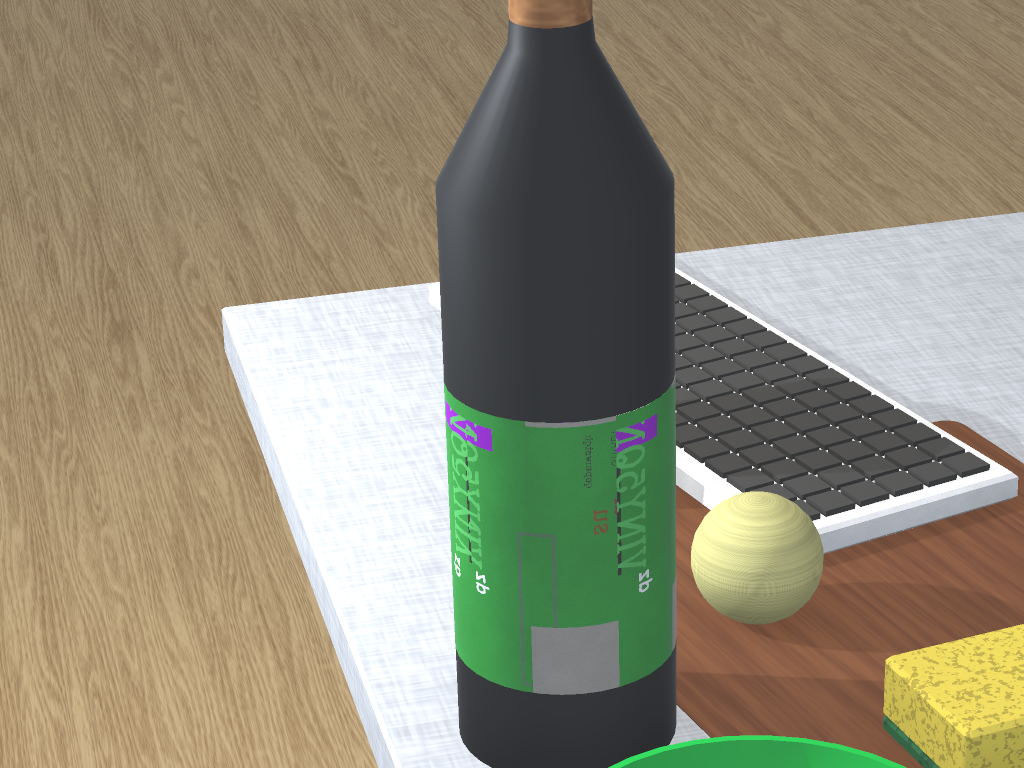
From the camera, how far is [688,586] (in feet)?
3.78

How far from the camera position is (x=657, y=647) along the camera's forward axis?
1008 millimetres

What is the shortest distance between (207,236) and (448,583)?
106.51 inches

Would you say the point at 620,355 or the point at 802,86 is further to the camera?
the point at 802,86

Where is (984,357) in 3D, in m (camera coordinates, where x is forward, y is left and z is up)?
(1.370, -0.249, 0.014)

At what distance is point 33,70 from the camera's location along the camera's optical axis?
458.7 centimetres

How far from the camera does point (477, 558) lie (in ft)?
3.24

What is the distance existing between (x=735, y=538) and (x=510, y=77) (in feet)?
0.84

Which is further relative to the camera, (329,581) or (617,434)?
(329,581)

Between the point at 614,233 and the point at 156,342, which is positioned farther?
the point at 156,342

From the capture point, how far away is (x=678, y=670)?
3.565 feet

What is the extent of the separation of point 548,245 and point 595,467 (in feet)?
0.29

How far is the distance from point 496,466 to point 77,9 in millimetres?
4119

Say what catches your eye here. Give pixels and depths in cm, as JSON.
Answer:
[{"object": "ball", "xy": [757, 557], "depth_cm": 108.7}]

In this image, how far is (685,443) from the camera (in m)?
1.25

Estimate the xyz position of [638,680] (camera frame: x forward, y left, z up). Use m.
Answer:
(1.005, -0.049, -0.114)

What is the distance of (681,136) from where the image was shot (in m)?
4.16

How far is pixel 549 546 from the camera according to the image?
97.0 centimetres
